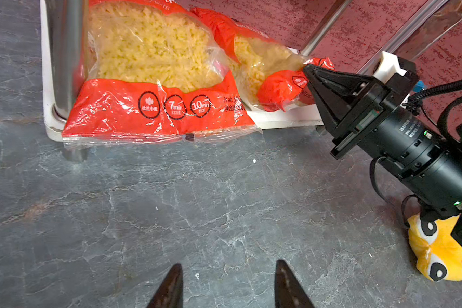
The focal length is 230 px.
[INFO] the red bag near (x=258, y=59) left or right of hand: right
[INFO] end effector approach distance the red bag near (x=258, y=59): 25.0 centimetres
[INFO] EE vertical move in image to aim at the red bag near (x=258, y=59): up
